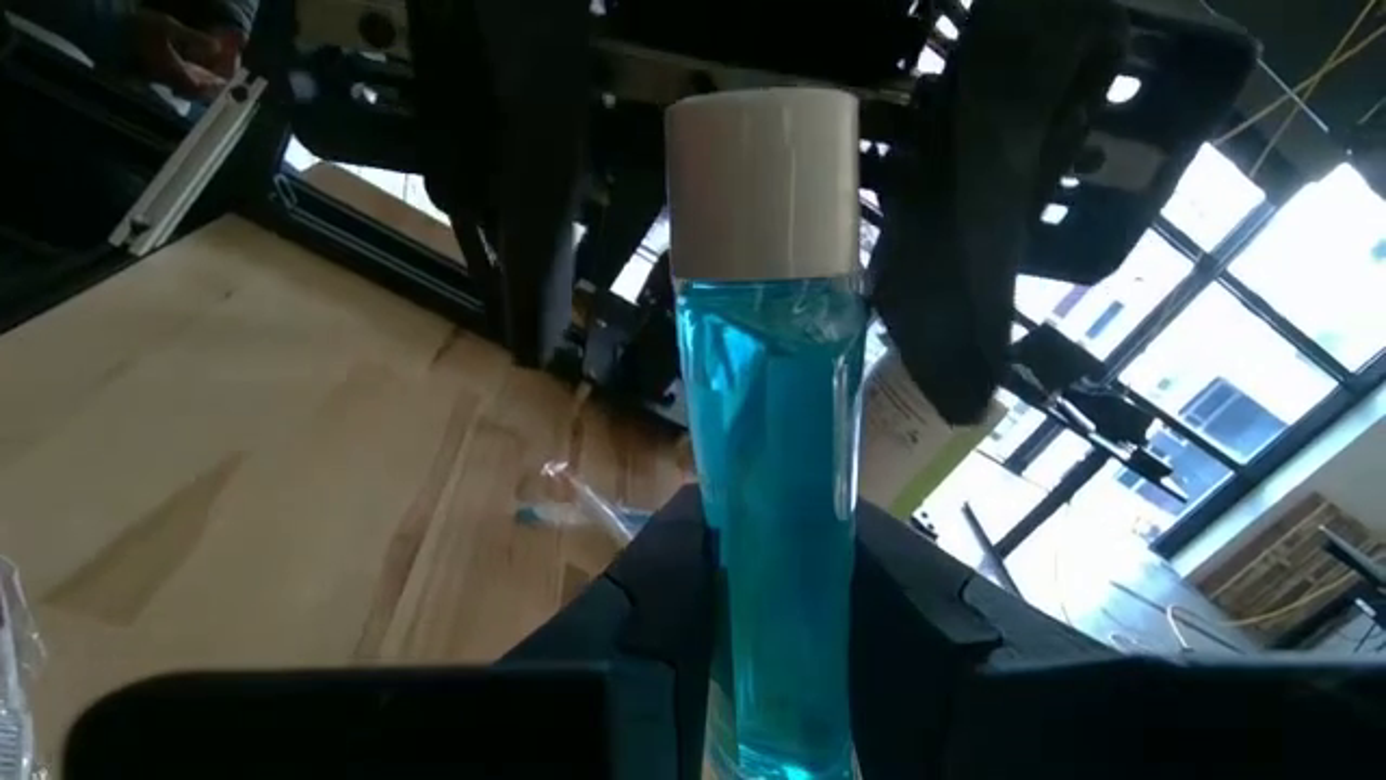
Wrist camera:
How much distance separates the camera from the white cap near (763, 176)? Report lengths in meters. 0.080 m.
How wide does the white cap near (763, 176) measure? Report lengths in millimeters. 23 mm.
